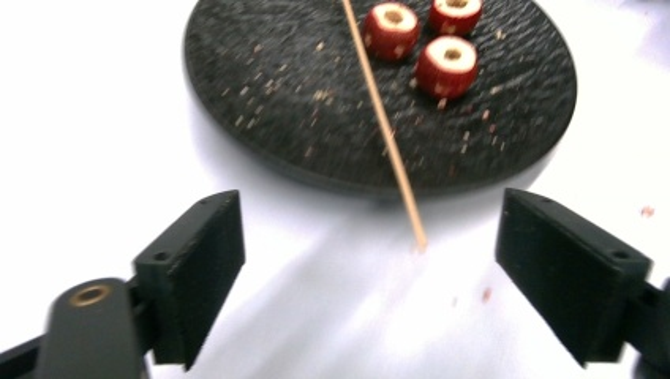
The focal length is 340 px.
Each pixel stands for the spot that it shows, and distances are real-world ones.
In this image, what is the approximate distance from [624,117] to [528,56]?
68 millimetres

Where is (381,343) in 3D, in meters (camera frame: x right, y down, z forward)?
(0.018, 0.059, 0.130)

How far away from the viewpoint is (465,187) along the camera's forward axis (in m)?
0.14

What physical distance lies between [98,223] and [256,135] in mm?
77

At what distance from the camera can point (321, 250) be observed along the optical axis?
0.15 metres

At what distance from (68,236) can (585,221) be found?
181 millimetres

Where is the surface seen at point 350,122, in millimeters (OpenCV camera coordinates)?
(7, -33, 167)

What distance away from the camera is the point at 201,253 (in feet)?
0.24

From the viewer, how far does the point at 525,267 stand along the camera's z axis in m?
0.09

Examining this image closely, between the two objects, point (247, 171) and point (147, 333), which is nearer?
point (147, 333)

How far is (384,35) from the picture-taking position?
18.4cm

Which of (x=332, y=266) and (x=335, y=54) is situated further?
(x=335, y=54)

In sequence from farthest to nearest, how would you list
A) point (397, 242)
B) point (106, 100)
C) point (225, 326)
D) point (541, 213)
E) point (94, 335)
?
1. point (106, 100)
2. point (397, 242)
3. point (225, 326)
4. point (541, 213)
5. point (94, 335)

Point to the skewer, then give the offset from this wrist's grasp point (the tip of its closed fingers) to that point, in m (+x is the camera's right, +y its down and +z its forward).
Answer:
[384,125], offset (0.014, -0.038, 0.051)

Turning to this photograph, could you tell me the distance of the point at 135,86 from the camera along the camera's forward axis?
7.34 inches

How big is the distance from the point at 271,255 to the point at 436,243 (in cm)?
7.2

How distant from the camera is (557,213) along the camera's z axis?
3.20 inches

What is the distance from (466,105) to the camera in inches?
7.02
